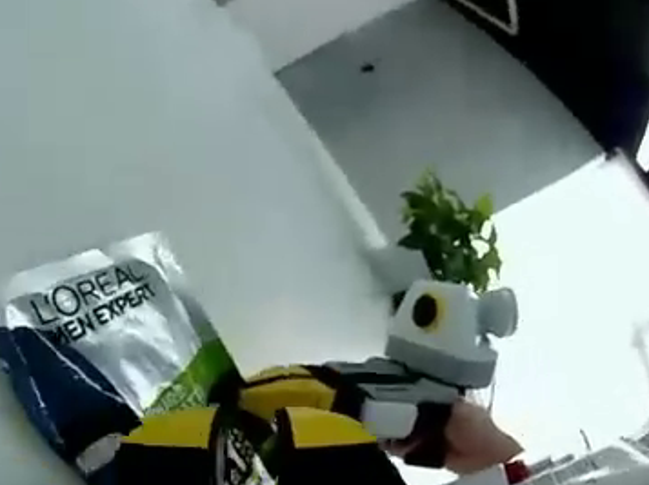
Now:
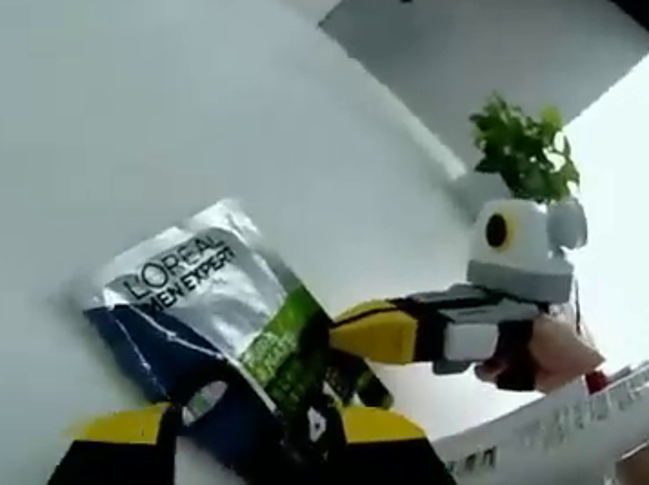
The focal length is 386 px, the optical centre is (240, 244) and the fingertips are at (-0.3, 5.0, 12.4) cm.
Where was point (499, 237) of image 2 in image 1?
[427, 317]
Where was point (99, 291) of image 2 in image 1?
[1, 307]
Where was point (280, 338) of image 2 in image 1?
[190, 393]
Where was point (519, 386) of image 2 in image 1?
[427, 463]
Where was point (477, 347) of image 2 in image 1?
[394, 425]
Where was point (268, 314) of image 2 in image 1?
[179, 365]
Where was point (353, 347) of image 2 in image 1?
[263, 411]
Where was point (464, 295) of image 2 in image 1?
[382, 370]
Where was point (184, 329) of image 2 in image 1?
[89, 368]
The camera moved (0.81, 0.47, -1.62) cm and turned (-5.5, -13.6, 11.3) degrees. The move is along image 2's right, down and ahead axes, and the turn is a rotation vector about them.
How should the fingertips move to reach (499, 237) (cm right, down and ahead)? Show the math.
In image 1: (427, 317)
Lens distortion: too large to triangulate
Depth by eye ≈ 21.4 cm
Right of the camera ≈ 17.1 cm
Down from the camera ≈ -0.5 cm
From the fingertips = (right, down, depth) - fingertips = (17.1, -0.5, 21.4) - (-0.3, 5.0, 12.4) = (17.4, -5.5, 9.0) cm
Would the fingertips close on that exact spot? no
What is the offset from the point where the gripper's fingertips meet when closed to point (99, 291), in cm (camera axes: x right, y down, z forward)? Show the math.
In image 1: (1, 307)
Lens distortion: too large to triangulate
Depth by eye ≈ 13.9 cm
Right of the camera ≈ -5.4 cm
Down from the camera ≈ 1.8 cm
From the fingertips = (right, down, depth) - fingertips = (-5.4, 1.8, 13.9) - (-0.3, 5.0, 12.4) = (-5.1, -3.2, 1.5) cm
Would the fingertips close on that exact spot? no
